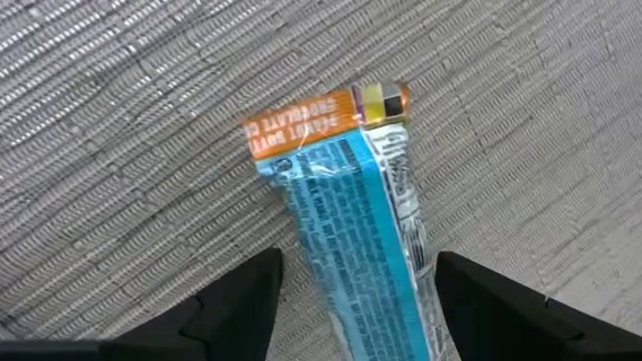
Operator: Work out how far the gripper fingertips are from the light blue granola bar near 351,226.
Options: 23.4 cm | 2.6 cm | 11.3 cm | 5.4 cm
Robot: 2.6 cm
